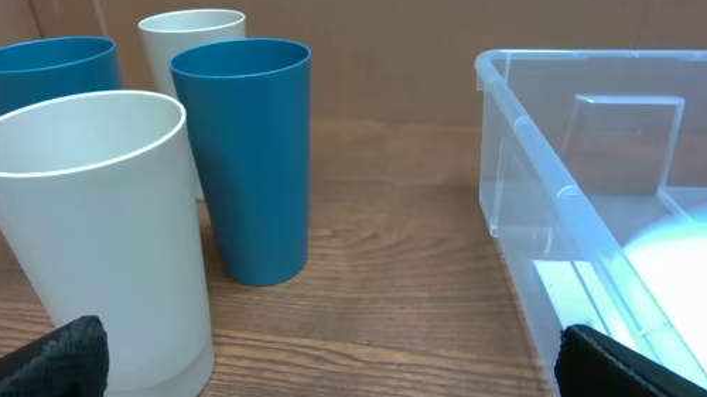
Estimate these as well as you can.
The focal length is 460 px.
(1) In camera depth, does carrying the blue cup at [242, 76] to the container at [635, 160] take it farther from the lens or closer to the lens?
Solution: Farther.
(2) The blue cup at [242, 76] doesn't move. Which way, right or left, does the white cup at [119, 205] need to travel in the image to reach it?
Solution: Right.
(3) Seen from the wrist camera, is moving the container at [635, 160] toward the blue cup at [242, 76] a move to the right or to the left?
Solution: Left.
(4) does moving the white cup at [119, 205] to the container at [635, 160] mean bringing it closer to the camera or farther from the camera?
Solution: Farther.
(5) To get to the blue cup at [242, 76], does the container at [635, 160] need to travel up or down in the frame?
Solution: Up.
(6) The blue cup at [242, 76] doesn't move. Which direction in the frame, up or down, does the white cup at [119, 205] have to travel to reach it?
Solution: Up.
